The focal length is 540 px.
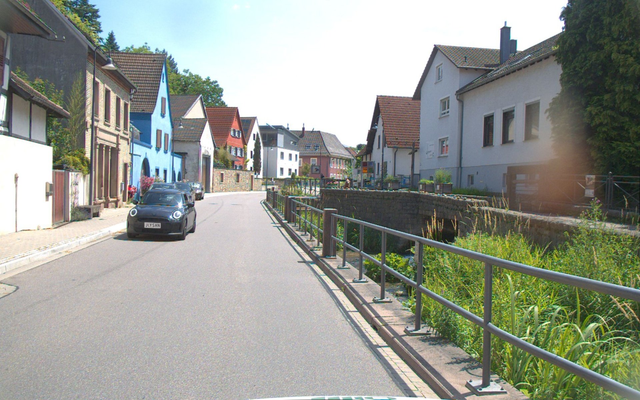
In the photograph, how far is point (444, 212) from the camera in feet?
56.3

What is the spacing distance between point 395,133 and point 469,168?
56.0ft

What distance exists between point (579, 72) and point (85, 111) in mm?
20711

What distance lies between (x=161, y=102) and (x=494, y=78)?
28253mm

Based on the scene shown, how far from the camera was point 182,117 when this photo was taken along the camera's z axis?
6263 centimetres

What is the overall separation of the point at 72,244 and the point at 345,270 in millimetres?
7306

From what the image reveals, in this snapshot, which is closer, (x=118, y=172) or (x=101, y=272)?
(x=101, y=272)

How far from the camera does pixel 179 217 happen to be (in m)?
16.4

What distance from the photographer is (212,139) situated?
209ft

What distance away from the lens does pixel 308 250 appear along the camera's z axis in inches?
582

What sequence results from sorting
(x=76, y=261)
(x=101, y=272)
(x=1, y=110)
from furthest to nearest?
(x=1, y=110)
(x=76, y=261)
(x=101, y=272)

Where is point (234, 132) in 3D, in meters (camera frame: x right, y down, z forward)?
(-13.24, -9.00, 78.70)

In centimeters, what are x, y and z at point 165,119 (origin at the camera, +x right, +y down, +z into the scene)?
(-1420, -656, 4773)

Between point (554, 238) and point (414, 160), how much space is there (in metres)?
32.6

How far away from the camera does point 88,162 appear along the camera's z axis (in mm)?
23879

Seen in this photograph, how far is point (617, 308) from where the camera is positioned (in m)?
7.39

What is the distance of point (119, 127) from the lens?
3072 centimetres

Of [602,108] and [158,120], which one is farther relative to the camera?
[158,120]

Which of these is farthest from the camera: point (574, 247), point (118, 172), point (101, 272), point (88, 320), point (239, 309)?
point (118, 172)

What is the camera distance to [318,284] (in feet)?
30.8

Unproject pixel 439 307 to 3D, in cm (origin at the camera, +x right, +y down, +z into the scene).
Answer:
(139, 127, 652)

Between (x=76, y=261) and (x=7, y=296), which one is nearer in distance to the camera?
(x=7, y=296)

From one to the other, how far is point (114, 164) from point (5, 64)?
16.7 m
